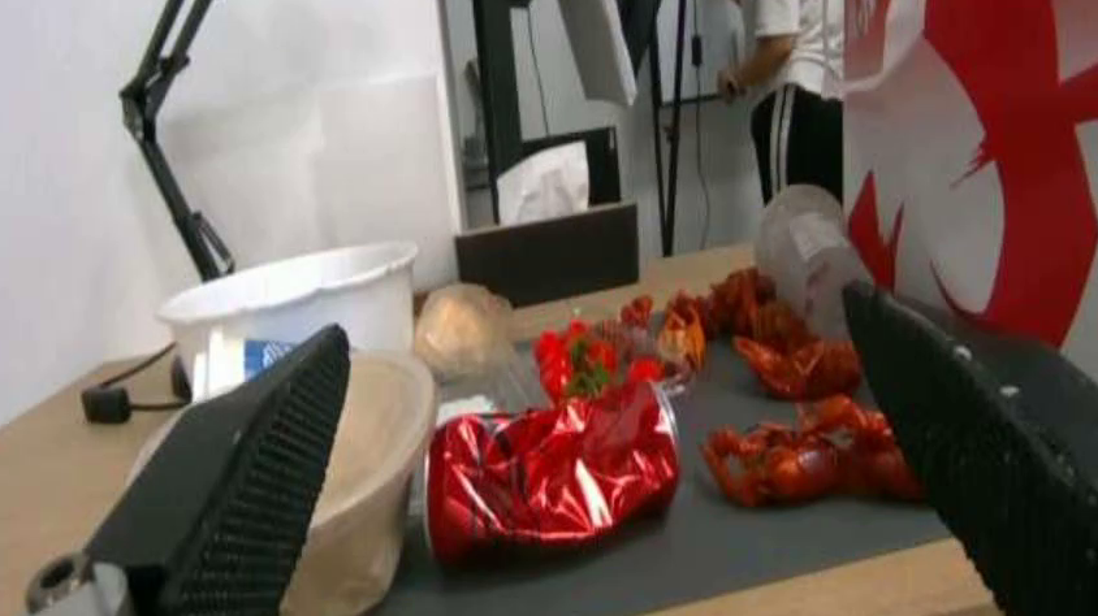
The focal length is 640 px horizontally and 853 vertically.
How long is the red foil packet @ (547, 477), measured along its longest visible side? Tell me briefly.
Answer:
around 12.5 cm
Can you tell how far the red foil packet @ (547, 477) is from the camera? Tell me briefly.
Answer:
Its depth is about 32.5 cm.
